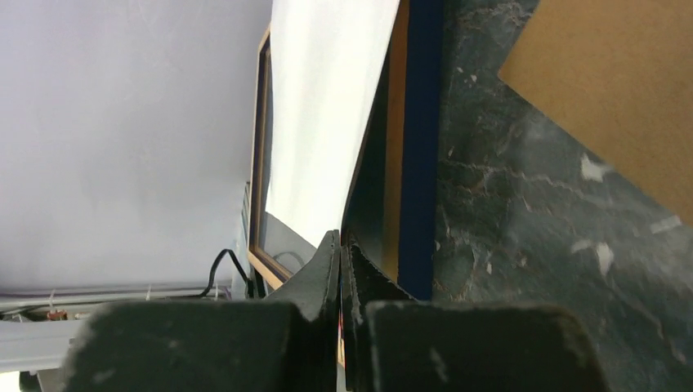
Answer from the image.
Query: Let me know the depth of point (x=214, y=262). Answer in cm. Write numbers in words.
Result: seventy-seven centimetres
Query: Could you figure out which of point (x=654, y=141) and point (x=314, y=83) is farther away?
Result: point (x=314, y=83)
Query: Depth reading at point (x=409, y=136) in cm? Write numbers in words.
Result: sixteen centimetres
Query: Which object has the greater depth, point (x=508, y=287) or point (x=32, y=356)?
Result: point (x=32, y=356)
Query: Compute the norm of the vector from point (x=32, y=356) to point (x=409, y=136). Answer in cm. Write numbers in words.
Result: forty-seven centimetres
Query: Length of the straight line joining point (x=654, y=141) and point (x=592, y=283) in cm? Write numbers in words.
Result: four centimetres
Query: How far is point (x=314, y=83) from point (x=214, y=262) in cm? Write numbers in words.
Result: fifty-nine centimetres
Query: If I'm looking through this camera, how far away is point (x=592, y=283) in cm? Write numbers in words.
Result: ten centimetres
